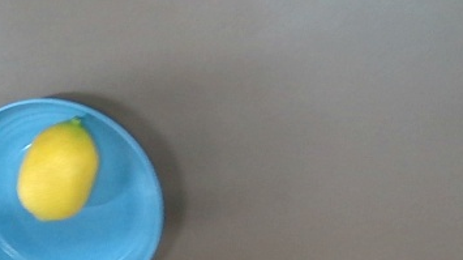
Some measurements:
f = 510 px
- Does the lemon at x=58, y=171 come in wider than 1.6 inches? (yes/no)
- yes
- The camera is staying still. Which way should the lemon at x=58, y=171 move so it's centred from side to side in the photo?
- right
